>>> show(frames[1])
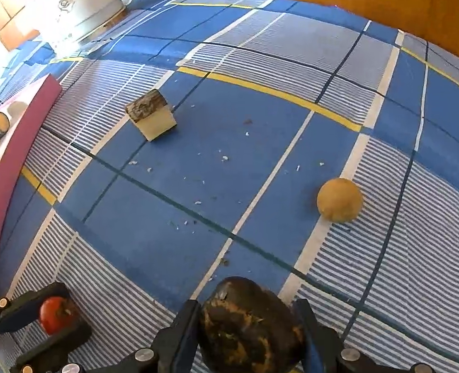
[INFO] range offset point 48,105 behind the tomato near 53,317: 125 millimeters.
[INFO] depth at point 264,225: 134 millimeters.
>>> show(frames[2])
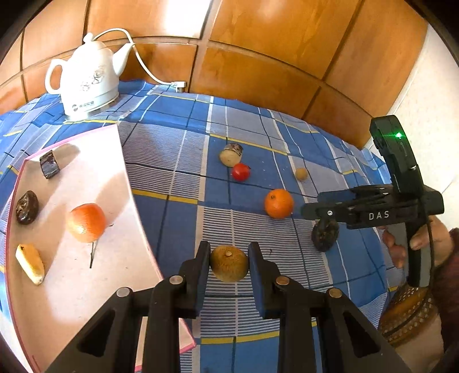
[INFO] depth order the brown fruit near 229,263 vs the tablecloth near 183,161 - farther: The tablecloth.
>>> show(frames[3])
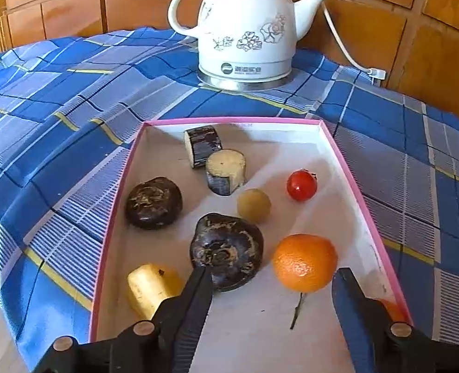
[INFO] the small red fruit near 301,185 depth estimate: 226 millimeters.
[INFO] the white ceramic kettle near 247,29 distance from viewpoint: 332 millimeters.
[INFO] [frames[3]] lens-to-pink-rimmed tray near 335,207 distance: 232 millimeters.
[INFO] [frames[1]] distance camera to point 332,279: 114 millimeters.
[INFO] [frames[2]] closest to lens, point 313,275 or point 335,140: Point 313,275.
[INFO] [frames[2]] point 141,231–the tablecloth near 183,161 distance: 139 millimeters.
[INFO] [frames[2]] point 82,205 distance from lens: 124 millimeters.
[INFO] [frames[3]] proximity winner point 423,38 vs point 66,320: Point 66,320.
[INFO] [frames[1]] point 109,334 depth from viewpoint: 114 millimeters.
